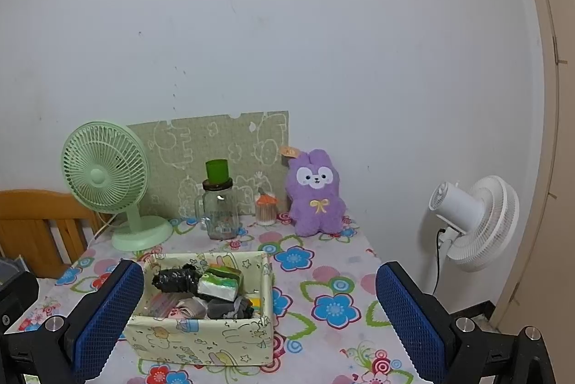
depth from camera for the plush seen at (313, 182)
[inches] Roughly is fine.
26 inches

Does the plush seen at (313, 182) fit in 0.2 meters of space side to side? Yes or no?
yes

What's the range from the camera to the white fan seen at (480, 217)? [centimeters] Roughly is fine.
59 centimeters

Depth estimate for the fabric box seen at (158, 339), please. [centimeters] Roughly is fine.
30 centimeters

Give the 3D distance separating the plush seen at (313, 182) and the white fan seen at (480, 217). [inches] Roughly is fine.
19 inches

